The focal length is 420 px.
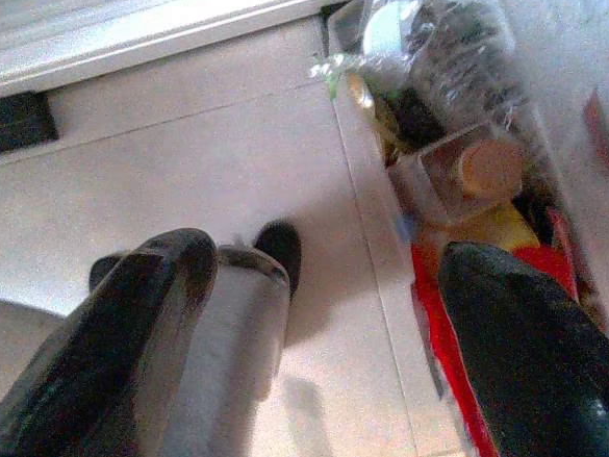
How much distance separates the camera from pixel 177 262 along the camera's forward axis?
77 millimetres

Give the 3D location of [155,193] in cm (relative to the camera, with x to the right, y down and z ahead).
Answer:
(-22.5, -5.4, 63.0)

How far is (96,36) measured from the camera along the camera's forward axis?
21.86 inches

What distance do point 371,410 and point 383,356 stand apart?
0.086 meters

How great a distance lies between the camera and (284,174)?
62.4 cm

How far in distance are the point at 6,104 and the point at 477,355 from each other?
71.5 cm

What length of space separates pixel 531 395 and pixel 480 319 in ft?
0.056

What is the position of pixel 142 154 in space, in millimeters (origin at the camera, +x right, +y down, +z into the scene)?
(-244, -111, 624)

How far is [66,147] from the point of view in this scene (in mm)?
621

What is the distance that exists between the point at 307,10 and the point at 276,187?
0.254 meters

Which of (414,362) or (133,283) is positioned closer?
(133,283)

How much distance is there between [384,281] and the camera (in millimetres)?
639

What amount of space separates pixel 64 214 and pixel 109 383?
0.671 meters

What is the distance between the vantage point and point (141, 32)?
1.885 ft

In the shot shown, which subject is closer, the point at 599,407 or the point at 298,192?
the point at 599,407

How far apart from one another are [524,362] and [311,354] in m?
0.609

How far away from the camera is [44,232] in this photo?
63.7cm

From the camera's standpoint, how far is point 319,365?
0.653 meters

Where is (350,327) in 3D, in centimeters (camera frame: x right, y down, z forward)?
(6.9, 15.0, 64.8)

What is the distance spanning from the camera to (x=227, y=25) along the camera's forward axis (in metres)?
0.591

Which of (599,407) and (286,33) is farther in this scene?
(286,33)
